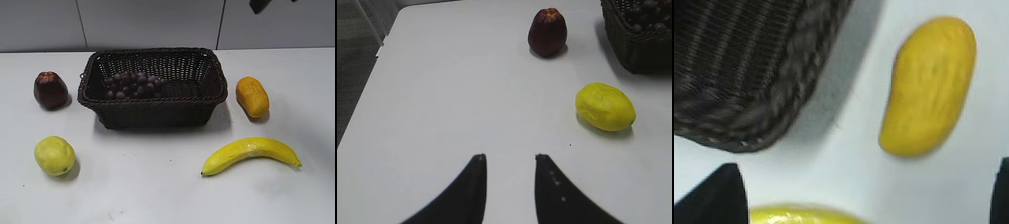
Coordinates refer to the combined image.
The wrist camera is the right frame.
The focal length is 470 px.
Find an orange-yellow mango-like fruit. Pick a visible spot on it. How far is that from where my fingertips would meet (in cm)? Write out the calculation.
Where the fingertips would meet: at (873, 200), depth ~ 12.1 cm
Orange-yellow mango-like fruit: at (928, 86), depth ~ 32.8 cm
Ahead = object depth - fingertip depth = 32.8 - 12.1 = 20.7 cm
Right of the fingertips ~ 3.7 cm
Down from the fingertips ~ -3.6 cm
Total distance = sqrt(ahead**2 + right**2 + down**2) = sqrt(20.7**2 + 3.7**2 + (-3.6)**2) = 21.3 cm
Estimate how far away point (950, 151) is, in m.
0.379
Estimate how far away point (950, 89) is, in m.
0.331
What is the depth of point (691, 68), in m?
0.359
